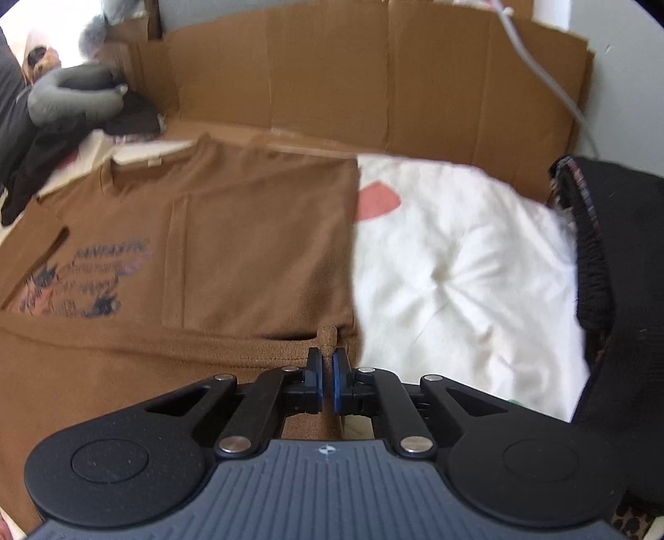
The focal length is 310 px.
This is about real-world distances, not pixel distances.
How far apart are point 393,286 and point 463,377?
83mm

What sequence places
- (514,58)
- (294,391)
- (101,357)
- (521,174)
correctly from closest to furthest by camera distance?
(294,391)
(101,357)
(514,58)
(521,174)

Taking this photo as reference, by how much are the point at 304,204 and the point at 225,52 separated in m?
0.387

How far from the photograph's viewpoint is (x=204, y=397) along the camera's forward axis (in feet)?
0.244

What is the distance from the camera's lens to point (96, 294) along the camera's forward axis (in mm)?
221

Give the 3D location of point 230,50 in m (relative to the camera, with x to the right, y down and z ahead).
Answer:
(-0.170, -0.398, 0.398)

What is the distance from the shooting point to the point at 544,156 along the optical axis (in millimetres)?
263

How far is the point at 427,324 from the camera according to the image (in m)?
0.198

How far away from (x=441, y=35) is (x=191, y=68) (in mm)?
485

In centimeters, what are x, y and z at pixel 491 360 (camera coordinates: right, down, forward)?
(10.4, 5.0, 17.6)

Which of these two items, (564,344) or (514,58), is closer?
(564,344)

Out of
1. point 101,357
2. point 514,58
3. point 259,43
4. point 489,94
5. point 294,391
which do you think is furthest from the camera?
point 259,43

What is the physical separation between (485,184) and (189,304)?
290 millimetres

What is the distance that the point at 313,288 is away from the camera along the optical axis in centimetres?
21.1

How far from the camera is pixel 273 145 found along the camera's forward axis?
42.7 cm

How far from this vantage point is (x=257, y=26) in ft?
1.128

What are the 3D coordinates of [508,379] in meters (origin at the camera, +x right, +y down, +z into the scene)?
(0.112, 0.061, 0.164)

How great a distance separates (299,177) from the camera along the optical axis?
307 millimetres

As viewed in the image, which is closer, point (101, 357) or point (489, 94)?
point (101, 357)

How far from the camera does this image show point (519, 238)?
9.53 inches

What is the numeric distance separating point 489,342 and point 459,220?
0.122m

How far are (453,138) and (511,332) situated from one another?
0.247 meters

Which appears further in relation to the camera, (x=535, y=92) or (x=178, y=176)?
(x=178, y=176)
